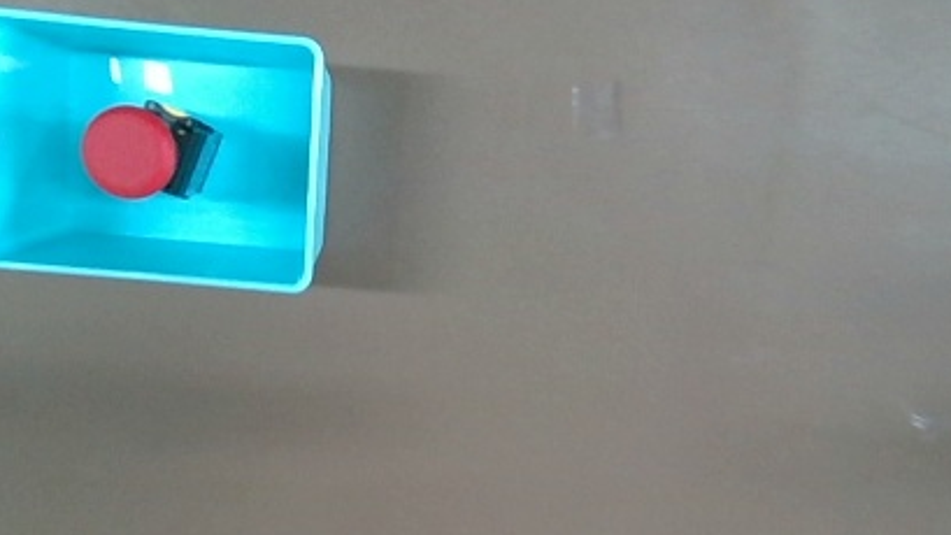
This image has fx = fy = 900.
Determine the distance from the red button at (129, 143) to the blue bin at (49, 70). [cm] ~8.9 cm
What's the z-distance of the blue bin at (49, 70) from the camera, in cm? ~42.2 cm
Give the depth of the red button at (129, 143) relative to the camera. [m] ~0.372 m
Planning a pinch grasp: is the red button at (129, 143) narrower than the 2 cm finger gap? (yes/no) No
